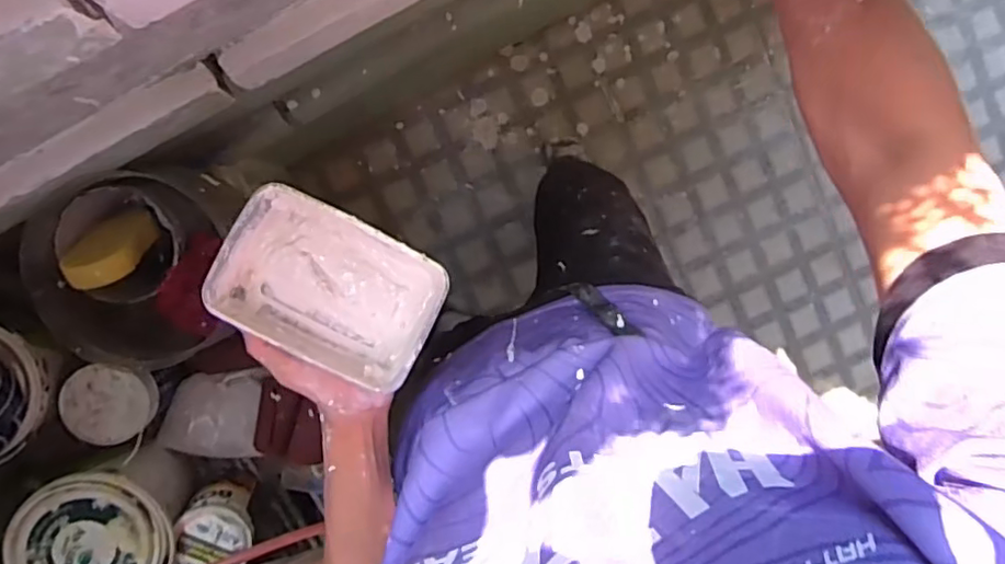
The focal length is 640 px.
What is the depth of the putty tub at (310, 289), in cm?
51.9
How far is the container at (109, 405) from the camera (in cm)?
82.1
